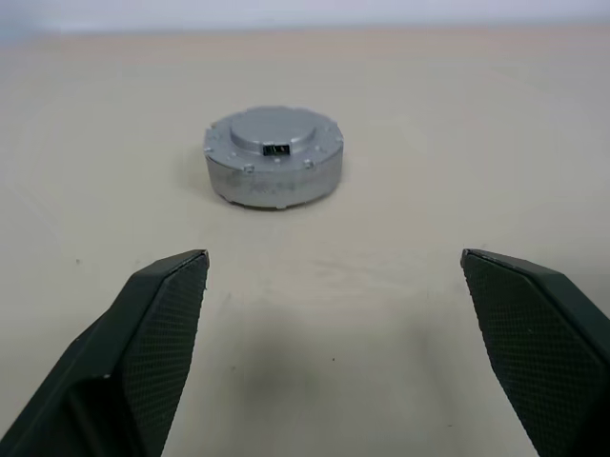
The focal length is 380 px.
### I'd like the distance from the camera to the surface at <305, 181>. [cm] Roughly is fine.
Approximately 21 cm.

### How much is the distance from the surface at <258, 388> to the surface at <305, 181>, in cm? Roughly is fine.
My estimate is 12 cm.

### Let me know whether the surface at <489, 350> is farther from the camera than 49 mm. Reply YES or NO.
YES

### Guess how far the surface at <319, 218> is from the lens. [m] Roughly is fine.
Close to 0.22 m.

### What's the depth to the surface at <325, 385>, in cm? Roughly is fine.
Its depth is about 14 cm.

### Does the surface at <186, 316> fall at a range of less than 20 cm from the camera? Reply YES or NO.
YES

